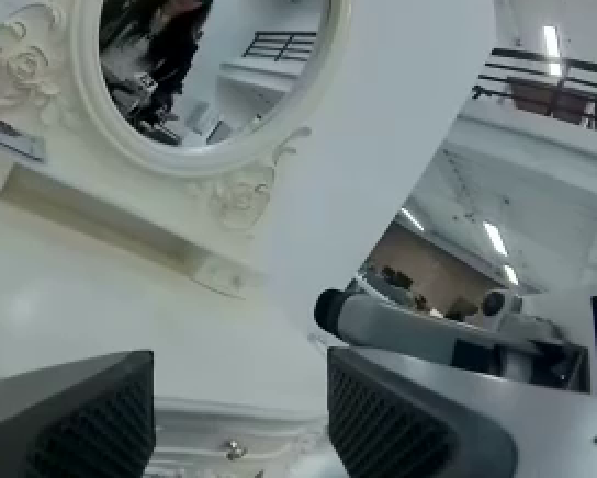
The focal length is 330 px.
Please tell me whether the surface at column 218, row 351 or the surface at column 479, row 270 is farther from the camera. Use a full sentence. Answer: Of the surface at column 218, row 351 and the surface at column 479, row 270, the one with the larger depth is the surface at column 479, row 270.
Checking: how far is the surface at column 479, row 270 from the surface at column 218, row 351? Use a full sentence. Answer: Measured point to point, the surface at column 479, row 270 and the surface at column 218, row 351 are 523.5cm apart.
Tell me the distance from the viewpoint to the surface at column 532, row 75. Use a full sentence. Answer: The range from the camera to the surface at column 532, row 75 is 280.9cm.
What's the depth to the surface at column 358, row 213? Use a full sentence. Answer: The range from the camera to the surface at column 358, row 213 is 103.5cm.
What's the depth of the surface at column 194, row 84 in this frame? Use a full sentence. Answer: Relative to the camera, the surface at column 194, row 84 sits at a depth of 58.7cm.
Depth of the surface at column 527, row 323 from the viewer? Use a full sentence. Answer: From where the picture was taken, the surface at column 527, row 323 is about 17.0cm away.
